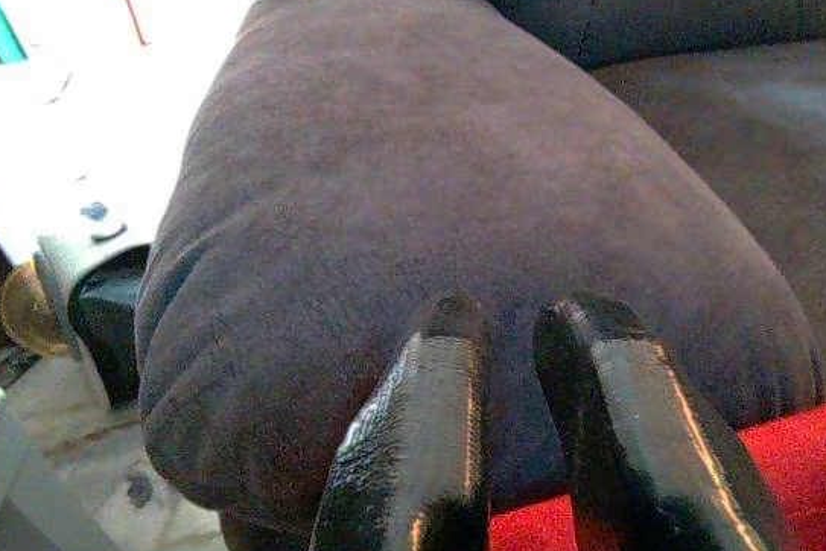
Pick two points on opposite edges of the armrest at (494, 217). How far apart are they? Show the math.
Actual span ≈ 22.0 cm
Edges: (149, 263), (709, 190)
Apparent span = √((709 − 149)² + (263 − 190)²) = 565 px
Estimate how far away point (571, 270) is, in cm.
18.8
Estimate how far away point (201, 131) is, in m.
0.274
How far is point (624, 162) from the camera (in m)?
0.236
